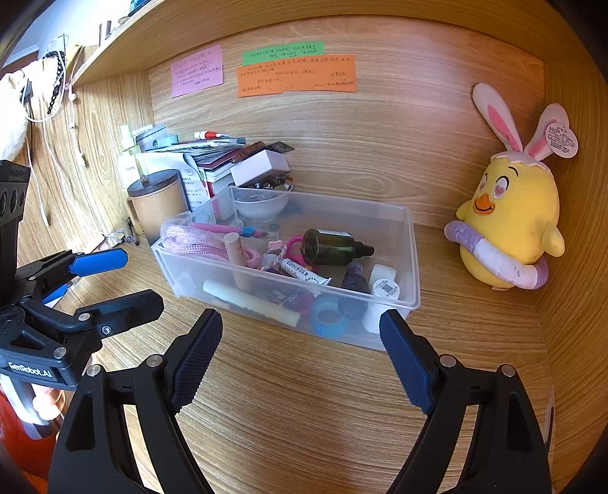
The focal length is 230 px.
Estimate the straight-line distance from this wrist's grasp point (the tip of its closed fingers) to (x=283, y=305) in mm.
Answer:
71

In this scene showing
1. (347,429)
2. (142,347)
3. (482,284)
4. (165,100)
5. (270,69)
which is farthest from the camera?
(165,100)

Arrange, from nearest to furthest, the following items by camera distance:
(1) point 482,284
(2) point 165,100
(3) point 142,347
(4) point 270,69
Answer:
1. (3) point 142,347
2. (1) point 482,284
3. (4) point 270,69
4. (2) point 165,100

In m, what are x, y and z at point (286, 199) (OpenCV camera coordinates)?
(-0.018, -0.071, 0.311)

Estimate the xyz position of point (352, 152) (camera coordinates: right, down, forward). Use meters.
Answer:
(0.084, -0.159, 0.344)

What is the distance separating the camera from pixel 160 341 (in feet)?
0.68

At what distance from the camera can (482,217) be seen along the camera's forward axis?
0.694 feet

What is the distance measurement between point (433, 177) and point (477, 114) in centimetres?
13.2

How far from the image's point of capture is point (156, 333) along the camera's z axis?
0.22 m

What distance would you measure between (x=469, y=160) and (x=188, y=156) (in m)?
0.43

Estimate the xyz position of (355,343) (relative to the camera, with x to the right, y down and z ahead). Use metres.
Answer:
(0.052, 0.084, 0.201)

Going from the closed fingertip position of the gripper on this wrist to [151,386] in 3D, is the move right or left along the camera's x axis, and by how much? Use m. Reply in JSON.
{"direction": "left", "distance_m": 0.048}

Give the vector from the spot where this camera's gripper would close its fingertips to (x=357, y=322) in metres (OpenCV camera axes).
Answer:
(0.046, 0.020, 0.050)

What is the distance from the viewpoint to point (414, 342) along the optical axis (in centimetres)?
8.2

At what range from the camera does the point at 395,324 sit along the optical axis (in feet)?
0.31

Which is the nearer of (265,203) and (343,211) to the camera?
(343,211)

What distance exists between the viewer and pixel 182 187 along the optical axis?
14.05 inches

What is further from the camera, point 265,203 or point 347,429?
point 265,203

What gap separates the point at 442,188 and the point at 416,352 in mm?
334

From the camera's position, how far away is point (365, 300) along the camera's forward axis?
0.16m

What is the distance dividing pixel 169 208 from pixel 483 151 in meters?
0.48

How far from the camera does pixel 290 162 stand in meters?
0.39

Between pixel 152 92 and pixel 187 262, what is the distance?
485mm

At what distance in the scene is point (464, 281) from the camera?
25.5cm

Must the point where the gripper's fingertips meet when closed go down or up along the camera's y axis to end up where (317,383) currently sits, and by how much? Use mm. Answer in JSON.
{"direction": "down", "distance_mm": 75}

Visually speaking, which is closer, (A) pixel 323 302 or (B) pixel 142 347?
(A) pixel 323 302

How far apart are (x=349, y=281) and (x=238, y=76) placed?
387mm
